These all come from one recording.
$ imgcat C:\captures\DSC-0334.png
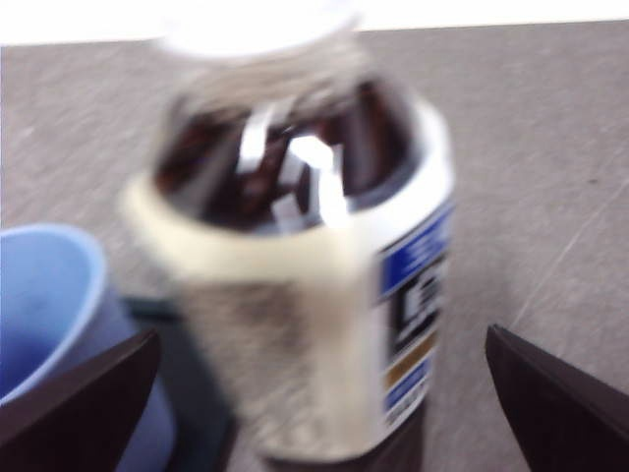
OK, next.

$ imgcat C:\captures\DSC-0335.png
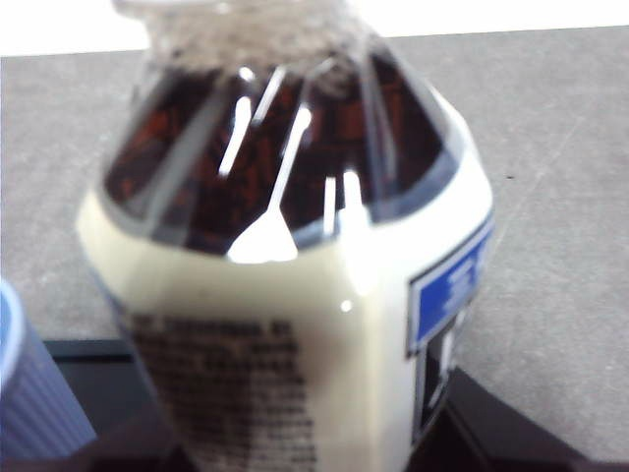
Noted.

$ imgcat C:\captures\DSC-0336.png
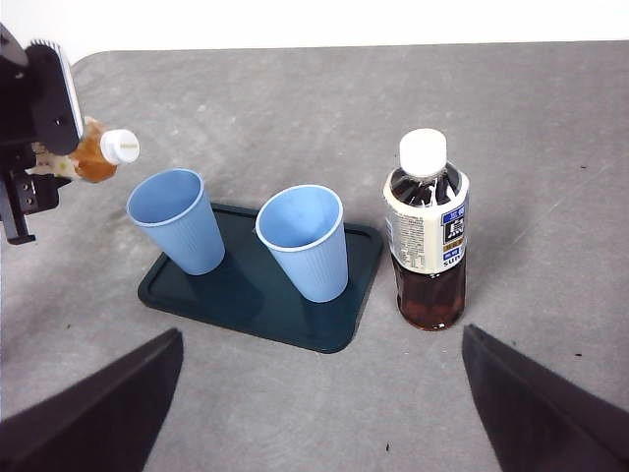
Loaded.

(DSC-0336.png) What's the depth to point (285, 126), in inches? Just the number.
27.1
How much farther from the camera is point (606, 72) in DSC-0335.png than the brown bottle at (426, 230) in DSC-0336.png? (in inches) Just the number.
5.2
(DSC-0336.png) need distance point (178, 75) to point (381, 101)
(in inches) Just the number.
16.7
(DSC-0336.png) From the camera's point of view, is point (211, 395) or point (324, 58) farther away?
point (324, 58)
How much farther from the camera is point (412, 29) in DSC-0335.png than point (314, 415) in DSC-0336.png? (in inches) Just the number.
5.2
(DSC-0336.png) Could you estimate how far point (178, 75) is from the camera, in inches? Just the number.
33.9
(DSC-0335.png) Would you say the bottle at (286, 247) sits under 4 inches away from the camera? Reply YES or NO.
YES
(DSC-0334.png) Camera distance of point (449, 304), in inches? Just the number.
10.0
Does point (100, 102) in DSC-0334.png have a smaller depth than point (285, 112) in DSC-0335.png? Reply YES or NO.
NO
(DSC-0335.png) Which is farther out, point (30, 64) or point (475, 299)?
point (30, 64)
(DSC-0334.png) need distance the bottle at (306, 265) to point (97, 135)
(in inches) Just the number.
17.4
